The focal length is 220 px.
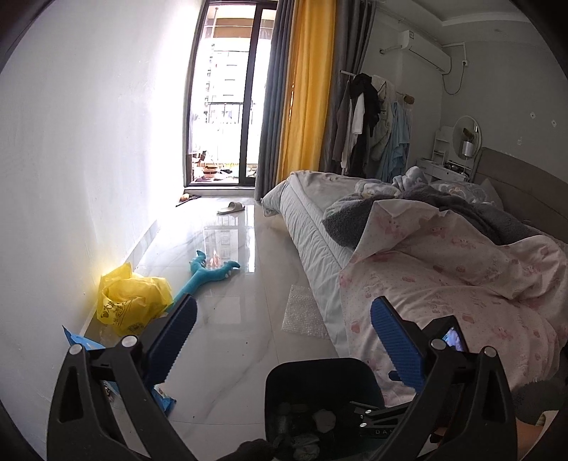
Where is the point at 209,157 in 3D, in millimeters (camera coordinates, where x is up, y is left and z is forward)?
(956, 963, 2608)

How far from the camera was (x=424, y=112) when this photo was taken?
1986 millimetres

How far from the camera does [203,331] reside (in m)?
0.71

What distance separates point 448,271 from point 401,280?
6.43 inches

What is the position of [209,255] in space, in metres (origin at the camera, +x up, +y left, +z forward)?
(-0.139, 0.417, 1.177)

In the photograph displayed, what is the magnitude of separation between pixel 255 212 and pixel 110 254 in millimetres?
1230

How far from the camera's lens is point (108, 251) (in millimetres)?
712

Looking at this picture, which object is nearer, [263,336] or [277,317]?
[263,336]

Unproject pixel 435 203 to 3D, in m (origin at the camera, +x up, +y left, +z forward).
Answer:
(0.074, -0.398, 0.471)

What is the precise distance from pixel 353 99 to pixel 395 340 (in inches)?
79.52

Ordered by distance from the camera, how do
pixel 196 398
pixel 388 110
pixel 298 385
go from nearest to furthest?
pixel 298 385 < pixel 196 398 < pixel 388 110

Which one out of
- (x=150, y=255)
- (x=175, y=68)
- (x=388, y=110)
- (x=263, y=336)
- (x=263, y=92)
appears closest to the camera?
(x=263, y=336)

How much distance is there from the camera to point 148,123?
40.64 inches

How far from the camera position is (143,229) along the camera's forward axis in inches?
43.77

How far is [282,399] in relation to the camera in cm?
44.2

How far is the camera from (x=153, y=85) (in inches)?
37.61

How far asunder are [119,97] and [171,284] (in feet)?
3.04

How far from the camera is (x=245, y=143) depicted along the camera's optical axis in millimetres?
2089

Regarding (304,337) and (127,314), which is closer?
(127,314)

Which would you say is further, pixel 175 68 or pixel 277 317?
pixel 175 68

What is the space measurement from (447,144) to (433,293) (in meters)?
2.70

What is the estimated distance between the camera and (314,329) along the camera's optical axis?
30.83 inches

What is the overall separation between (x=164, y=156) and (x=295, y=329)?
1.49 metres
